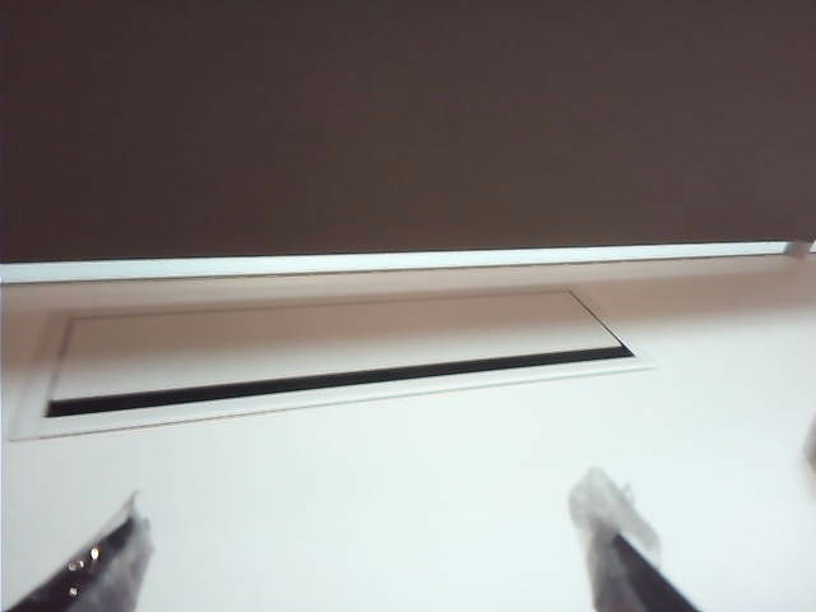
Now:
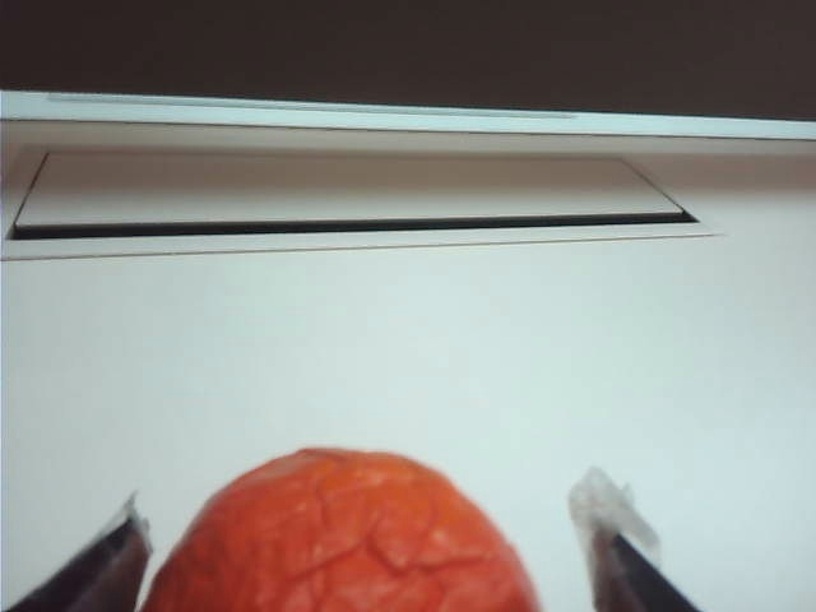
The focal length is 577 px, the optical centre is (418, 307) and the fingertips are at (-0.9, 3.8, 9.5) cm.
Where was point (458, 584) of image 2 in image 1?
out of view
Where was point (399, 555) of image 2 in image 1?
out of view
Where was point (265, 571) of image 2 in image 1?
out of view
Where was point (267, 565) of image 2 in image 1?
out of view
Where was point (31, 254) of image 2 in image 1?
[65, 430]
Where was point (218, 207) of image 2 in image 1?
[224, 367]
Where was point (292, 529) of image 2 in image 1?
out of view
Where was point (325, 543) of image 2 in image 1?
out of view
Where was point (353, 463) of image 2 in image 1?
out of view
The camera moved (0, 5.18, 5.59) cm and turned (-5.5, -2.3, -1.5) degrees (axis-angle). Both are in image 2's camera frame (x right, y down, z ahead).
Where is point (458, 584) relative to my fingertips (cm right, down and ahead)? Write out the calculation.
Match in image 1: out of view, so can't triangulate
Estimated depth ≈ 8.8 cm
Right of the camera = (x − centre x) × depth ÷ focal length = (458 − 418) × 8.8 ÷ 577 = 0.6 cm
Down from the camera = (y − centre y) × depth ÷ focal length = (584 − 307) × 8.8 ÷ 577 = 4.2 cm
Offset = (right, down, depth) − fingertips = (0.6, 4.2, 8.8) − (-0.9, 3.8, 9.5) = (1.5, 0.4, -0.7) cm
If I closed now, would that point be between the fingertips? yes
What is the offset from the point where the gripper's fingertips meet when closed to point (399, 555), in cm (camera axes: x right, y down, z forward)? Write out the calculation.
Match in image 1: out of view, so can't triangulate
Estimated depth ≈ 8.9 cm
Right of the camera = (x − centre x) × depth ÷ focal length = (399 − 418) × 8.9 ÷ 577 = -0.3 cm
Down from the camera = (y − centre y) × depth ÷ focal length = (555 − 307) × 8.9 ÷ 577 = 3.8 cm
Offset = (right, down, depth) − fingertips = (-0.3, 3.8, 8.9) − (-0.9, 3.8, 9.5) = (0.6, 0.0, -0.6) cm
If I closed now, would that point be between the fingertips? yes
